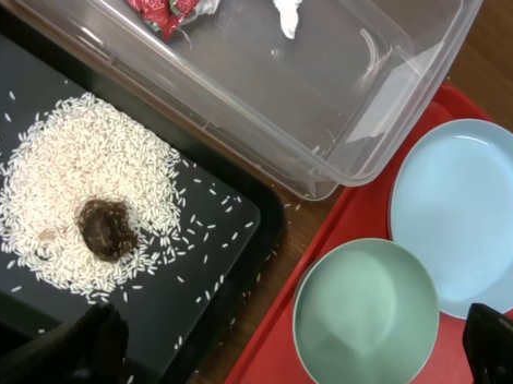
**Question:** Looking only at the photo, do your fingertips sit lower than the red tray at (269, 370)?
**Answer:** no

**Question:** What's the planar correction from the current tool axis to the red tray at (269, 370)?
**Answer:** 21mm left / 179mm down

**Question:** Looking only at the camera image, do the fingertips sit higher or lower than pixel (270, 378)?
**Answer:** higher

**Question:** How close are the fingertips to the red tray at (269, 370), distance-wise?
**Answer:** ~218mm

